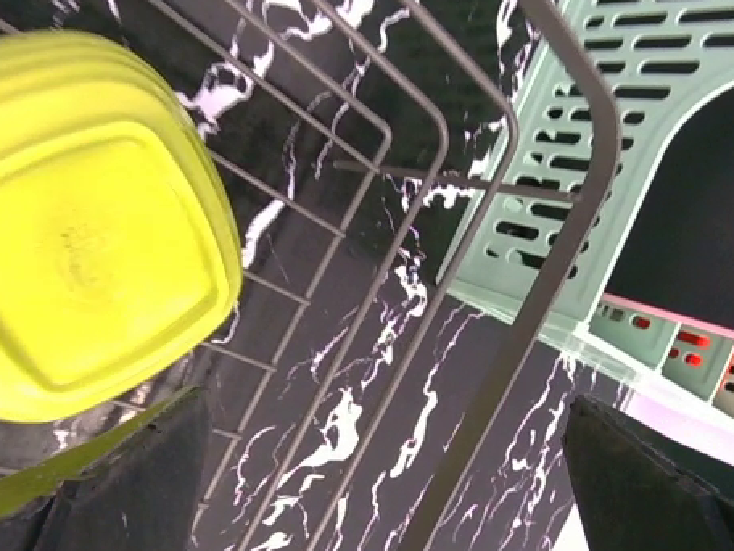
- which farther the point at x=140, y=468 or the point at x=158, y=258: the point at x=158, y=258
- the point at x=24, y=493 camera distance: 3.4 in
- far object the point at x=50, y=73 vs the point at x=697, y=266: the point at x=697, y=266
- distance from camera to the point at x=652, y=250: 12.4 in
